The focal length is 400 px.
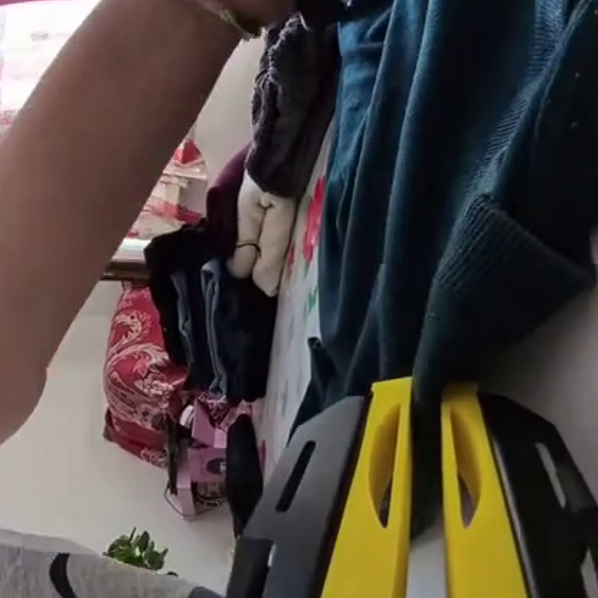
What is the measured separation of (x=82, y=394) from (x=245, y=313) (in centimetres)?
150.3

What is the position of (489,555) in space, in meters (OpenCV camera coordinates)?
(0.032, 0.044, 0.055)

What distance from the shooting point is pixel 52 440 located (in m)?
1.78

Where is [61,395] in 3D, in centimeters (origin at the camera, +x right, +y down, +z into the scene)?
(-130.4, 44.2, 199.5)

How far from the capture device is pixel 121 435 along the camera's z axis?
1813 millimetres

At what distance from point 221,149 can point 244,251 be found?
4.267ft

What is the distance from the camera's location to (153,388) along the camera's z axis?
1497 mm

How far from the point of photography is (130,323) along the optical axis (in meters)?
1.80

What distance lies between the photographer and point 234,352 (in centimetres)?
104.6

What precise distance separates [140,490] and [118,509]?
0.14 metres

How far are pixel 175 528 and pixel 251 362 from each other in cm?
102.8

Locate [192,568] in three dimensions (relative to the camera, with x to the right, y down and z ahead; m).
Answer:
(-0.494, 1.047, 1.398)

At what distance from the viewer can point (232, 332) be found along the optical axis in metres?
1.04

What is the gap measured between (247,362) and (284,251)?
0.30m

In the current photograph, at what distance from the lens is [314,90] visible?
2.145 feet

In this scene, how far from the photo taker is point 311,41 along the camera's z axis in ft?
1.90

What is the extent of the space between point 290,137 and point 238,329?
0.49 m

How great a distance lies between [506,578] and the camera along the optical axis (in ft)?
0.16
